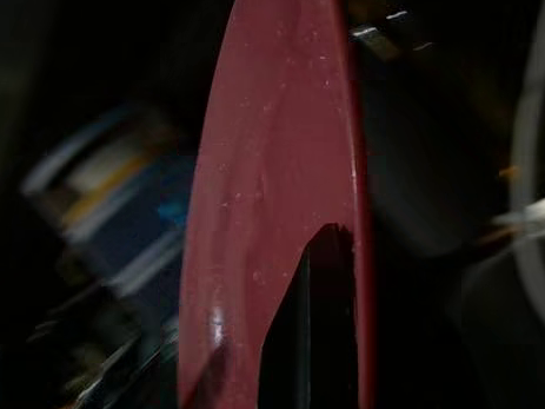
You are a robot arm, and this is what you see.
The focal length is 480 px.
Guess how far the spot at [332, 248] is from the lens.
It's about 3.5 in away.

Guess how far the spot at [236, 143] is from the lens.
It's about 8.2 in away.

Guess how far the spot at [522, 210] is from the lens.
It's about 13.7 in away.

